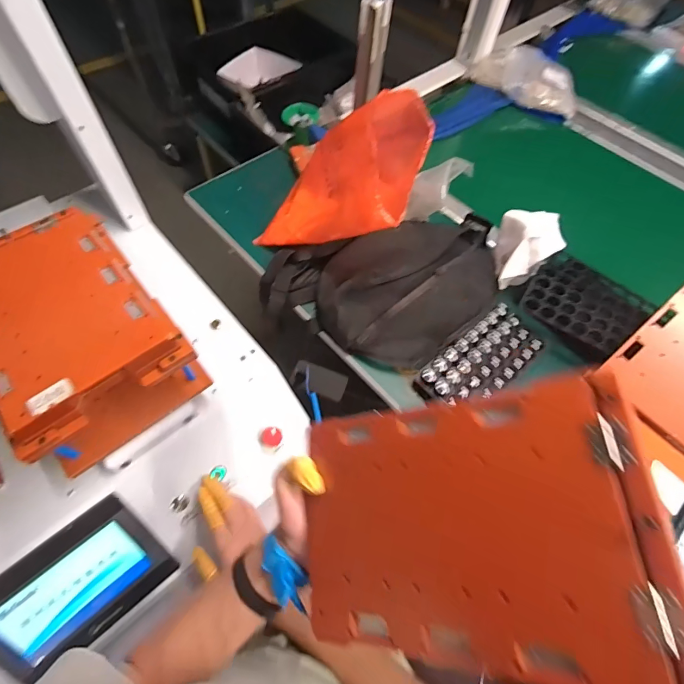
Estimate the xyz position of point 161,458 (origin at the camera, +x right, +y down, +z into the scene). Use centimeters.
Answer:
(-24.1, 15.3, 53.7)

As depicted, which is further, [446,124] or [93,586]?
[446,124]

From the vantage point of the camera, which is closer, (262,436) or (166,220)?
(262,436)

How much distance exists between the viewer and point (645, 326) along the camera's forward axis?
0.54m

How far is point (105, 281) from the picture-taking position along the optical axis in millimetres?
448

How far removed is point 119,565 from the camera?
0.52m

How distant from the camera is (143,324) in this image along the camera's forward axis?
0.42m

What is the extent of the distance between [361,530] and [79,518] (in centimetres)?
38.8

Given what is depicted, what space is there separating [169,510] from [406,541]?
38.7 cm

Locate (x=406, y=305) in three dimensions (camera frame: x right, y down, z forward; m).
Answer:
(0.098, -0.058, 0.605)

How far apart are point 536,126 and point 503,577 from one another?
1030 millimetres

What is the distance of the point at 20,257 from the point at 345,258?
16.47 inches

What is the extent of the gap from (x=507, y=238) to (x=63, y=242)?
1.993ft

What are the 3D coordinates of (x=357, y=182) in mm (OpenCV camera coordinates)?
(21, -219, 535)

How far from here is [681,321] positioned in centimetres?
52.3

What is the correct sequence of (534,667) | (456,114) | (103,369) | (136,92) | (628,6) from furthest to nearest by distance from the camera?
(136,92) → (628,6) → (456,114) → (103,369) → (534,667)

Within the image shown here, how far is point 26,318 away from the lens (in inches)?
16.92

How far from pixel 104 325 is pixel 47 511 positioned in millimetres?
255

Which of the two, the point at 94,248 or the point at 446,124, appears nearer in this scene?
the point at 94,248

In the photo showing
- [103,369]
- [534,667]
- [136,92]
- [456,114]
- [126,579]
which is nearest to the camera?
[534,667]

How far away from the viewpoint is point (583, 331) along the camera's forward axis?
581mm

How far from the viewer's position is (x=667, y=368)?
1.713 ft

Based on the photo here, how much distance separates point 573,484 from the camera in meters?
0.24
